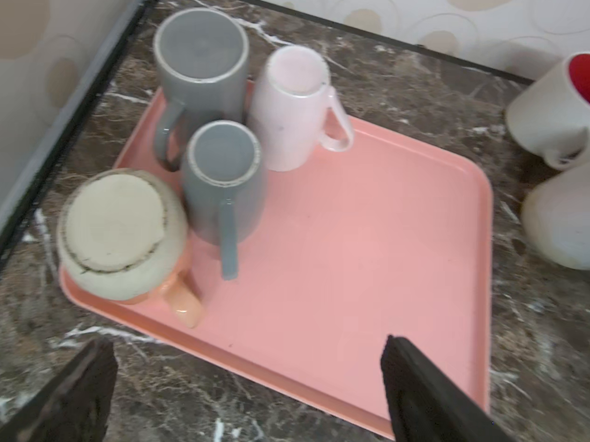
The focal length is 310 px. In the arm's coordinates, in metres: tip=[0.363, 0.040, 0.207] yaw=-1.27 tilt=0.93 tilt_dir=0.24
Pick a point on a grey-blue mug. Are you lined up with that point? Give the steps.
Grey-blue mug: at (223, 171)
Going straight down, the gripper lands at: (230, 351)
Offset right in the image: about -0.010 m
Offset up in the image: about 0.108 m
Image right, in the arm's axes = (cos(yaw), sin(yaw)) = (cos(-1.27), sin(-1.27)) = (0.296, -0.955)
Image up, in the arm's axes = (-sin(yaw), cos(yaw)) = (0.955, 0.296)
Move = offset right * image right + offset up * image up = -0.010 * (0.296, -0.955) + 0.108 * (0.955, 0.296) = (0.100, 0.042) m
New position = tip + move = (0.363, 0.040) + (0.100, 0.042) = (0.463, 0.082) m
Length of the move = sqrt(0.100^2 + 0.042^2) = 0.108 m
Lined up (within 0.02 m)? 0.108 >= 0.02, so no
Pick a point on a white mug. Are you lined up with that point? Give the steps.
White mug: at (295, 95)
Going straight down, the gripper lands at: (230, 351)
Offset right in the image: about 0.047 m
Offset up in the image: about 0.173 m
Image right, in the arm's axes = (cos(yaw), sin(yaw)) = (cos(-1.27), sin(-1.27)) = (0.296, -0.955)
Image up, in the arm's axes = (-sin(yaw), cos(yaw)) = (0.955, 0.296)
Move = offset right * image right + offset up * image up = 0.047 * (0.296, -0.955) + 0.173 * (0.955, 0.296) = (0.179, 0.006) m
New position = tip + move = (0.363, 0.040) + (0.179, 0.006) = (0.542, 0.046) m
Length of the move = sqrt(0.179^2 + 0.006^2) = 0.179 m
Lined up (within 0.02 m)? 0.179 >= 0.02, so no
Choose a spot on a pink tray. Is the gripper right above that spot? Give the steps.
Pink tray: at (364, 258)
Going straight down, the gripper lands at: (230, 351)
Offset right in the image: about 0.130 m
Offset up in the image: about 0.075 m
Image right, in the arm's axes = (cos(yaw), sin(yaw)) = (cos(-1.27), sin(-1.27)) = (0.296, -0.955)
Image up, in the arm's axes = (-sin(yaw), cos(yaw)) = (0.955, 0.296)
Move = offset right * image right + offset up * image up = 0.130 * (0.296, -0.955) + 0.075 * (0.955, 0.296) = (0.110, -0.102) m
New position = tip + move = (0.363, 0.040) + (0.110, -0.102) = (0.473, -0.062) m
Length of the move = sqrt(0.110^2 + (-0.102)^2) = 0.150 m
Lined up (within 0.02 m)? 0.150 >= 0.02, so no
